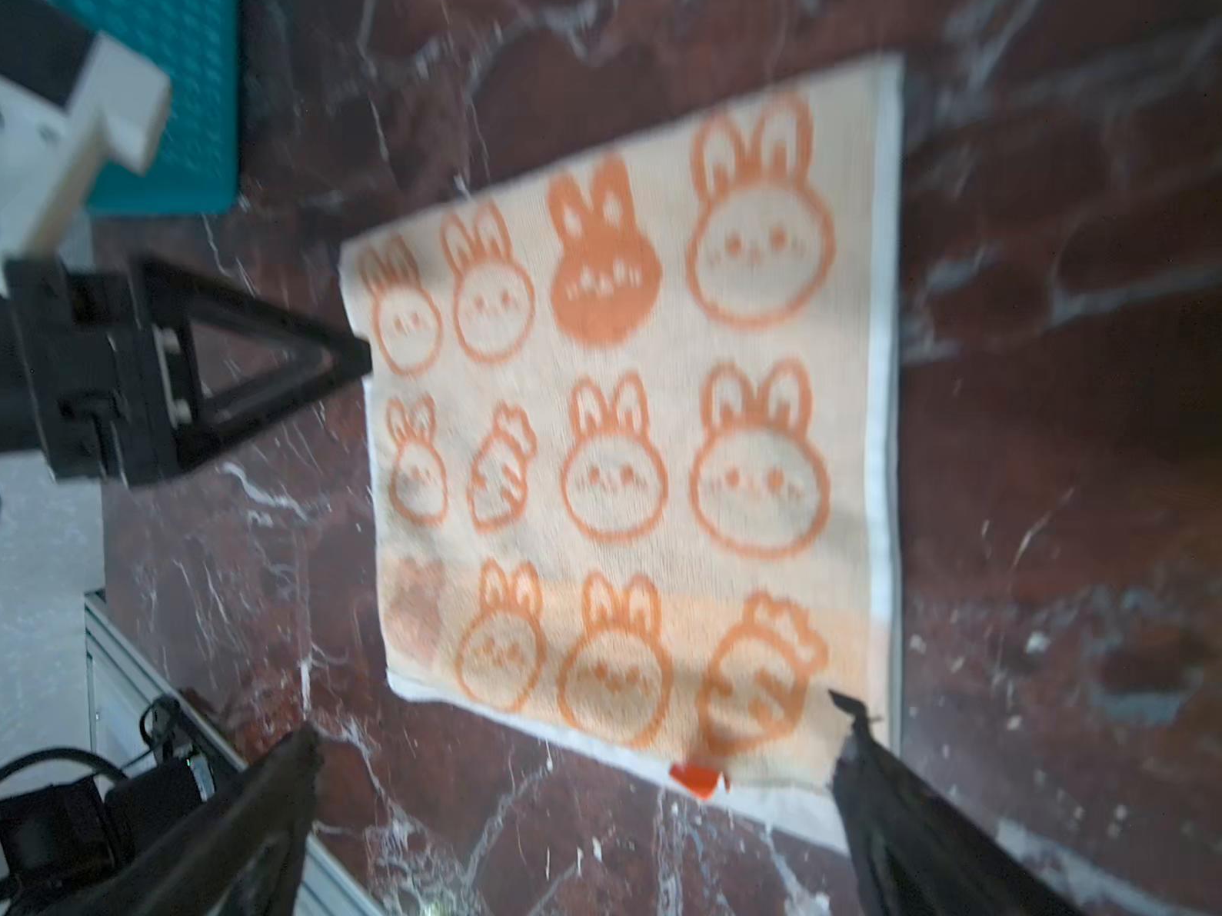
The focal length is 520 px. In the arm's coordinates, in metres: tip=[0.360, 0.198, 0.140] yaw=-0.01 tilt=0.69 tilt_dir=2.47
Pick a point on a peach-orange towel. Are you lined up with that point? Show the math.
Peach-orange towel: pixel (626, 324)
Where the gripper would land, going straight down: (739, 583)
Gap right in the picture ≈ -0.046 m
Gap up in the picture ≈ 0.093 m
Picture right, in the arm's axes = (cos(yaw), sin(yaw)) = (cos(-0.01), sin(-0.01)) = (1.000, -0.010)
Picture up, in the arm's axes = (-sin(yaw), cos(yaw)) = (0.010, 1.000)
Move = gap right × picture right + gap up × picture up = -0.046 × (1.000, -0.010) + 0.093 × (0.010, 1.000) = (-0.045, 0.093) m
Goal = tip + move = (0.360, 0.198) + (-0.045, 0.093) = (0.315, 0.291) m
Distance to move = √((-0.045)² + 0.093²) = 0.103 m
Lined up (within 0.02 m)? 0.103 ≥ 0.02, so no
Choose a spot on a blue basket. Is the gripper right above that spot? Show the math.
Blue basket: pixel (181, 29)
Where the gripper would land, going straight down: (739, 583)
Gap right in the picture ≈ -0.315 m
Gap up in the picture ≈ 0.275 m
Picture right, in the arm's axes = (cos(yaw), sin(yaw)) = (cos(-0.01), sin(-0.01)) = (1.000, -0.010)
Picture up, in the arm's axes = (-sin(yaw), cos(yaw)) = (0.010, 1.000)
Move = gap right × picture right + gap up × picture up = -0.315 × (1.000, -0.010) + 0.275 × (0.010, 1.000) = (-0.312, 0.278) m
Goal = tip + move = (0.360, 0.198) + (-0.312, 0.278) = (0.048, 0.476) m
Distance to move = √((-0.312)² + 0.278²) = 0.418 m
Lined up (within 0.02 m)? 0.418 ≥ 0.02, so no
